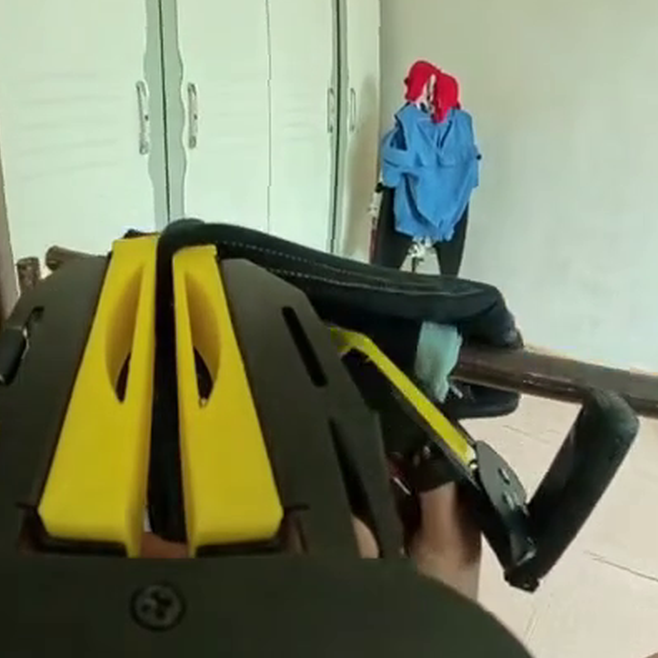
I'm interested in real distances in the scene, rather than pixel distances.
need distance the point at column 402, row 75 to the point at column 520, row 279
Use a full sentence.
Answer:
The straight-line distance between the point at column 402, row 75 and the point at column 520, row 279 is 1873 millimetres.
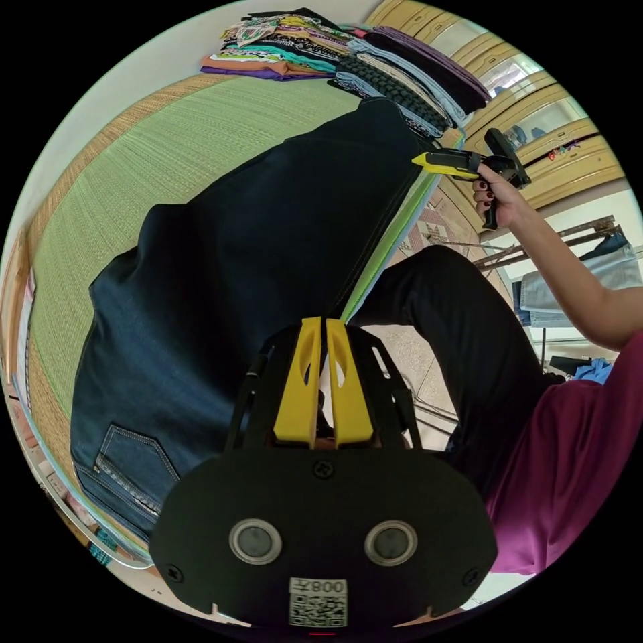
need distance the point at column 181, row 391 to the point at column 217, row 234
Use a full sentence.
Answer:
The straight-line distance between the point at column 181, row 391 and the point at column 217, row 234 is 207 millimetres.
